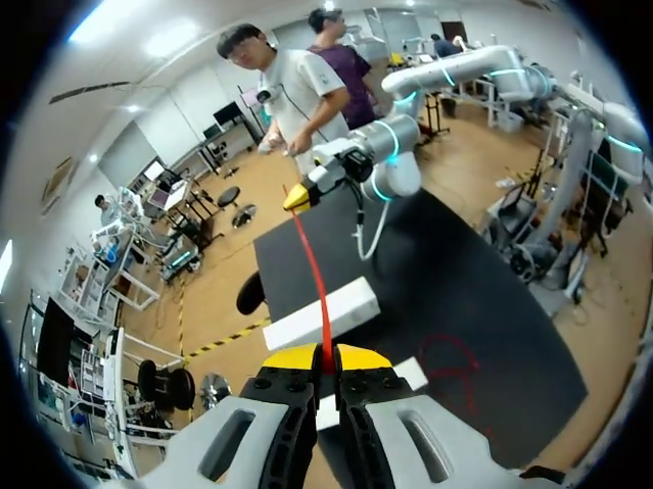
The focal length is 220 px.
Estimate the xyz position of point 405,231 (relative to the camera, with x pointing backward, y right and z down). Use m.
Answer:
(-0.662, 0.252, -0.044)

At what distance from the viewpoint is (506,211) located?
1.002 meters

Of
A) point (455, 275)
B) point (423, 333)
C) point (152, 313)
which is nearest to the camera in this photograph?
point (423, 333)

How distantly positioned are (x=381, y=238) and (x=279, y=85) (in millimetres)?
766

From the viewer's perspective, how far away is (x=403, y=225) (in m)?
0.681

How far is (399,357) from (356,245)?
373mm

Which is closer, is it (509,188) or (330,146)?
(330,146)

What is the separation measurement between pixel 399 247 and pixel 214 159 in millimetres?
4569

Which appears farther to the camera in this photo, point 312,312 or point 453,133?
point 453,133

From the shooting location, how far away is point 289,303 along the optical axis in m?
0.643

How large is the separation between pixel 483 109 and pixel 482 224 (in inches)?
128.02

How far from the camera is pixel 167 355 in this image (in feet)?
5.303

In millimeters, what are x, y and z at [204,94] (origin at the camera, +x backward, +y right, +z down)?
(-3325, -2669, -3319)

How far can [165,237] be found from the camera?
2257 millimetres

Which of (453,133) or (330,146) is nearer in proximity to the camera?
(330,146)

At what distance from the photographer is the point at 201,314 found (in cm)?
178.9

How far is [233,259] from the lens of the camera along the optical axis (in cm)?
208.7

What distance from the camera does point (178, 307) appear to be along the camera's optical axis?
197.7 centimetres

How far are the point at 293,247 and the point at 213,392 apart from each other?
143.1 cm

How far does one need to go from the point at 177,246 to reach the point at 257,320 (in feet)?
4.901

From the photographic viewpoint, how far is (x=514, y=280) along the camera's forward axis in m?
0.428

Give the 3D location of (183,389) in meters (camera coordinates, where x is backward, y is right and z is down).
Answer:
(-0.959, -0.966, 0.953)

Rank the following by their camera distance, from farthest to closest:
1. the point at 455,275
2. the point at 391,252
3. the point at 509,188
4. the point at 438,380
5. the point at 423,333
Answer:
the point at 509,188 > the point at 391,252 > the point at 455,275 > the point at 423,333 > the point at 438,380
